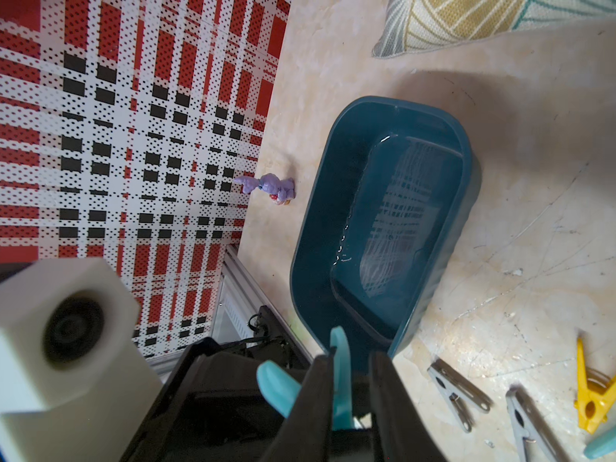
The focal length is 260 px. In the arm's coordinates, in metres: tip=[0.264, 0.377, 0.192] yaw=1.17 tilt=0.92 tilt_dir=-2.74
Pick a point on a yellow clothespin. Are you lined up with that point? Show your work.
Yellow clothespin: at (596, 395)
Where the gripper would land if it went straight down: (361, 378)
Offset right in the image ≈ 0.057 m
Offset up in the image ≈ -0.043 m
Image right, in the arm's axes = (cos(yaw), sin(yaw)) = (cos(1.17), sin(1.17)) = (0.390, 0.921)
Image up, in the arm's axes = (-sin(yaw), cos(yaw)) = (-0.921, 0.390)
Move = offset right × image right + offset up × image up = 0.057 × (0.390, 0.921) + (-0.043) × (-0.921, 0.390) = (0.062, 0.036) m
Target = tip + move = (0.264, 0.377) + (0.062, 0.036) = (0.326, 0.413) m
Distance to move = √(0.062² + 0.036²) = 0.072 m
Lined up (within 0.02 m)? 0.072 ≥ 0.02, so no
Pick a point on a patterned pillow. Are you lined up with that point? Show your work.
Patterned pillow: at (424, 24)
Where the gripper would land if it went straight down: (361, 378)
Offset right in the image ≈ -0.009 m (measured parallel to the ground, though from here the point appears right of the landing spot)
Offset up in the image ≈ 0.190 m
Image right, in the arm's axes = (cos(yaw), sin(yaw)) = (cos(1.17), sin(1.17)) = (0.390, 0.921)
Image up, in the arm's axes = (-sin(yaw), cos(yaw)) = (-0.921, 0.390)
Move = offset right × image right + offset up × image up = -0.009 × (0.390, 0.921) + 0.190 × (-0.921, 0.390) = (-0.179, 0.066) m
Target = tip + move = (0.264, 0.377) + (-0.179, 0.066) = (0.085, 0.443) m
Distance to move = √((-0.179)² + 0.066²) = 0.191 m
Lined up (within 0.02 m)? 0.191 ≥ 0.02, so no
